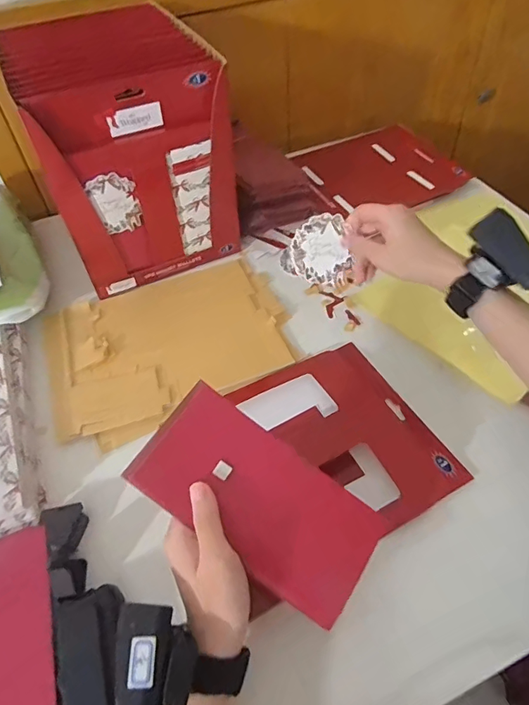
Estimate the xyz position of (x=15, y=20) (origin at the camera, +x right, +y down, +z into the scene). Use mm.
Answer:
(-296, -395, 552)

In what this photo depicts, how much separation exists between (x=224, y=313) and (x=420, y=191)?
0.381 meters

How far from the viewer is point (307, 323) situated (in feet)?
1.839

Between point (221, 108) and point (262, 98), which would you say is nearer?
point (221, 108)

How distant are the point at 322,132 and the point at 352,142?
57 millimetres

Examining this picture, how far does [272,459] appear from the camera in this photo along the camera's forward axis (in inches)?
13.78

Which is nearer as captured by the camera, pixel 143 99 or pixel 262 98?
pixel 143 99

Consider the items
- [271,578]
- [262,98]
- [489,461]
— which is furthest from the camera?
[262,98]

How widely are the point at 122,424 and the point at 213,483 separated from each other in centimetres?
18.7

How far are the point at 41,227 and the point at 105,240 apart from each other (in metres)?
0.212

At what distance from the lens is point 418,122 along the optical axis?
2.861 ft

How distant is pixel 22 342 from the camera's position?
1.800 feet

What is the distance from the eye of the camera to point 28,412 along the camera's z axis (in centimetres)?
49.0

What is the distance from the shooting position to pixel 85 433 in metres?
0.472

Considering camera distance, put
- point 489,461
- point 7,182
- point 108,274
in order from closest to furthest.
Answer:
point 489,461, point 108,274, point 7,182

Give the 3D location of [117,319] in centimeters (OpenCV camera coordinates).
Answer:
(-17.9, -4.0, 56.6)

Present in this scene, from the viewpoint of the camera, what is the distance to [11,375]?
0.500 m

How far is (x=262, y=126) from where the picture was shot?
2.609 feet

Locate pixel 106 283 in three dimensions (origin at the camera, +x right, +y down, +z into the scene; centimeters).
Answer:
(-19.8, -8.6, 58.3)

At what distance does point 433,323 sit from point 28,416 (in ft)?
1.486

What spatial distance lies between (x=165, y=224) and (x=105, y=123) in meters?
0.130

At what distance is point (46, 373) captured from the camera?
20.52 inches

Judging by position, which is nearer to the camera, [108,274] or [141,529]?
[141,529]
